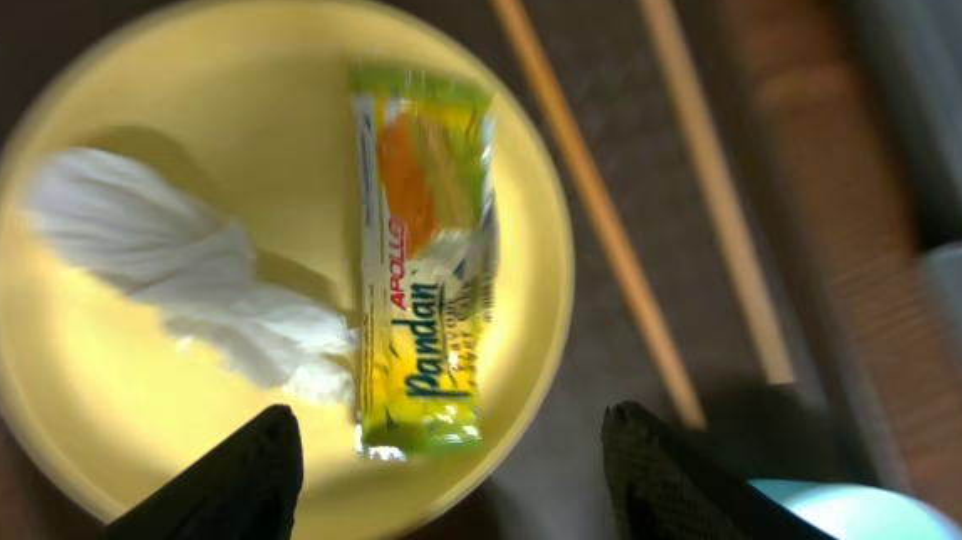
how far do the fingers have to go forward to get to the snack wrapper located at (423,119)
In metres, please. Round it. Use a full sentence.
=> Looking down the gripper's axis, the fingertips are behind the snack wrapper located at (423,119) by 0.13 metres.
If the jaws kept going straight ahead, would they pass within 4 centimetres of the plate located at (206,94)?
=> no
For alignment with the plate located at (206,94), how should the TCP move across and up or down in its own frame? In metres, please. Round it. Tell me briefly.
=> Shift 0.08 metres to the left and 0.03 metres up.
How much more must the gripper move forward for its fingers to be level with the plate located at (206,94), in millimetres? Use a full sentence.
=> Measured along the approach axis, the fingertips are short of the plate located at (206,94) by 122 millimetres.
